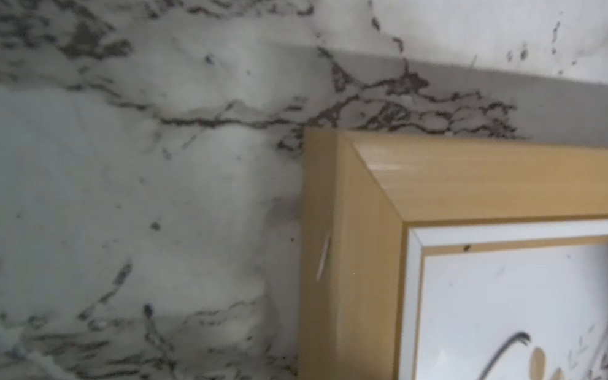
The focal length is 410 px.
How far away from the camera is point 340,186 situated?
6.9 cm

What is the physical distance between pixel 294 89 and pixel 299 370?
0.180ft

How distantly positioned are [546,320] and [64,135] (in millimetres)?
117

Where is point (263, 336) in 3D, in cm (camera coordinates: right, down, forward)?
(-0.8, 3.0, 8.9)

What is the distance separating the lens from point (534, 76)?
10.0 cm

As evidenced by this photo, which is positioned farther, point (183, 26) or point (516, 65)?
point (516, 65)

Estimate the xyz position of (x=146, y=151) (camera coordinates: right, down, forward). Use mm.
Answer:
(-27, -6, 76)

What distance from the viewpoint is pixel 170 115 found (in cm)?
7.6

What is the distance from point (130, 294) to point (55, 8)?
0.046 meters

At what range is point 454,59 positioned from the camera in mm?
92

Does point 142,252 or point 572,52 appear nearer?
point 142,252

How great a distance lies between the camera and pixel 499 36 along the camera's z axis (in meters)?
0.095

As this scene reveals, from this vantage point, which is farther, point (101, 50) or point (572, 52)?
point (572, 52)

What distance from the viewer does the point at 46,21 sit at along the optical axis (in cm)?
6.8

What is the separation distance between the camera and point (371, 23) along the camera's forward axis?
8.4 cm

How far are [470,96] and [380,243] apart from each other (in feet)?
0.145

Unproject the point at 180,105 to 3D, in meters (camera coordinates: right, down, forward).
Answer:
(-0.021, -0.014, 0.076)

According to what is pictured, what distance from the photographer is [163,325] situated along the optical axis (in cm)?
8.2

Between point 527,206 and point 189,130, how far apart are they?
0.071 metres

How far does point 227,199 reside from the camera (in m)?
0.081

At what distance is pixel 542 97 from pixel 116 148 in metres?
0.099
